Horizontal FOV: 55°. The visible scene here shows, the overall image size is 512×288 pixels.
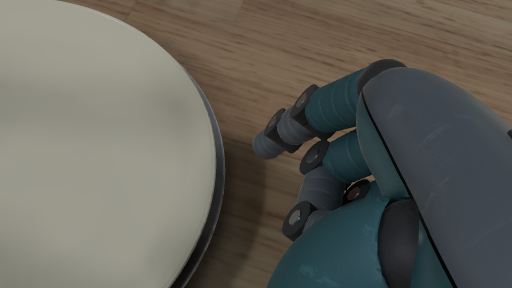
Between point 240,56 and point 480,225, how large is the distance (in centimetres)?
22.9

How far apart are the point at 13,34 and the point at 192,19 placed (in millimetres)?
103

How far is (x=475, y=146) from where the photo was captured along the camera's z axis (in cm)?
9.7

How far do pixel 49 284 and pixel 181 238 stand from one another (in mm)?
54

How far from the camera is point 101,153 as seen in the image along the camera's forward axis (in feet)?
0.759

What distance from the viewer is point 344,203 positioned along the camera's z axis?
18.7 centimetres

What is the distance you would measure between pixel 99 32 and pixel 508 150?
22.0 centimetres

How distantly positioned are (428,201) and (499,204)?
0.013 meters

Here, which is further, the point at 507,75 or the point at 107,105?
the point at 507,75

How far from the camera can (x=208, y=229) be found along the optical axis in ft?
0.687

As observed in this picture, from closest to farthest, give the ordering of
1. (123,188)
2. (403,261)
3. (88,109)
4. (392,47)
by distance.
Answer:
(403,261), (123,188), (88,109), (392,47)

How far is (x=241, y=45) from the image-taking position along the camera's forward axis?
301mm

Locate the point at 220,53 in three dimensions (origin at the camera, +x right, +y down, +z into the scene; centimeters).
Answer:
(-2.1, -5.5, 29.5)

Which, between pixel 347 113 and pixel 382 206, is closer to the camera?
pixel 382 206

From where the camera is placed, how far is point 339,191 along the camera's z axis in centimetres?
17.7

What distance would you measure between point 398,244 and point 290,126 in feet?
0.339

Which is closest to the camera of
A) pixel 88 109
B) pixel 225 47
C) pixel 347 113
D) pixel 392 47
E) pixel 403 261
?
pixel 403 261

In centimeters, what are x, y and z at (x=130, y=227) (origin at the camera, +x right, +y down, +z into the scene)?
(-5.4, 3.6, 21.0)

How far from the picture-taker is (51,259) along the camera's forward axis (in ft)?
0.657

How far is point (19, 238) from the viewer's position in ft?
0.668

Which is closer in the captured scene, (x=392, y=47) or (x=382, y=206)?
(x=382, y=206)

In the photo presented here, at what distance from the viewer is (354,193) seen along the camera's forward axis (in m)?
0.186

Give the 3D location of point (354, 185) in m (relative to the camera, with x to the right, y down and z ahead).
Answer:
(0.039, 0.016, 0.192)
